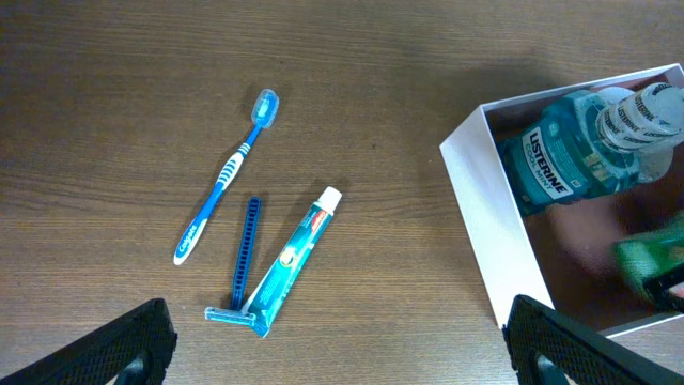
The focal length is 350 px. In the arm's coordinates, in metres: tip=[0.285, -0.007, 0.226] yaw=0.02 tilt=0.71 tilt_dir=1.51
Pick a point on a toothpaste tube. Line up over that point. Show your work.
Toothpaste tube: at (260, 310)
Going straight down, the gripper lands at: (324, 291)
Gap right in the picture ~ -0.056 m
Gap up in the picture ~ -0.017 m
Picture right, in the arm's axes = (cos(yaw), sin(yaw)) = (cos(0.02), sin(0.02)) = (1.000, 0.020)
Picture up, in the arm's axes = (-sin(yaw), cos(yaw)) = (-0.020, 1.000)
Move = gap right * picture right + gap up * picture up = -0.056 * (1.000, 0.020) + (-0.017) * (-0.020, 1.000) = (-0.056, -0.018) m
Goal = tip + move = (0.285, -0.007) + (-0.056, -0.018) = (0.229, -0.025) m
Length of the move = sqrt((-0.056)**2 + (-0.018)**2) = 0.059 m
Lined up already (within 0.02 m)? 0.059 >= 0.02, so no
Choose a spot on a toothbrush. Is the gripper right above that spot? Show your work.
Toothbrush: at (264, 110)
Going straight down, the gripper lands at: (324, 291)
Gap right in the picture ~ -0.063 m
Gap up in the picture ~ 0.169 m
Picture right, in the arm's axes = (cos(yaw), sin(yaw)) = (cos(0.02), sin(0.02)) = (1.000, 0.020)
Picture up, in the arm's axes = (-sin(yaw), cos(yaw)) = (-0.020, 1.000)
Move = gap right * picture right + gap up * picture up = -0.063 * (1.000, 0.020) + 0.169 * (-0.020, 1.000) = (-0.066, 0.168) m
Goal = tip + move = (0.285, -0.007) + (-0.066, 0.168) = (0.219, 0.161) m
Length of the move = sqrt((-0.066)**2 + 0.168**2) = 0.180 m
Lined up (within 0.02 m)? 0.180 >= 0.02, so no
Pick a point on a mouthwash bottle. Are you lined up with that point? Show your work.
Mouthwash bottle: at (594, 150)
Going straight down, the gripper lands at: (324, 291)
Gap right in the picture ~ 0.174 m
Gap up in the picture ~ 0.094 m
Picture right, in the arm's axes = (cos(yaw), sin(yaw)) = (cos(0.02), sin(0.02)) = (1.000, 0.020)
Picture up, in the arm's axes = (-sin(yaw), cos(yaw)) = (-0.020, 1.000)
Move = gap right * picture right + gap up * picture up = 0.174 * (1.000, 0.020) + 0.094 * (-0.020, 1.000) = (0.172, 0.097) m
Goal = tip + move = (0.285, -0.007) + (0.172, 0.097) = (0.457, 0.090) m
Length of the move = sqrt(0.172**2 + 0.097**2) = 0.197 m
Lined up (within 0.02 m)? 0.197 >= 0.02, so no
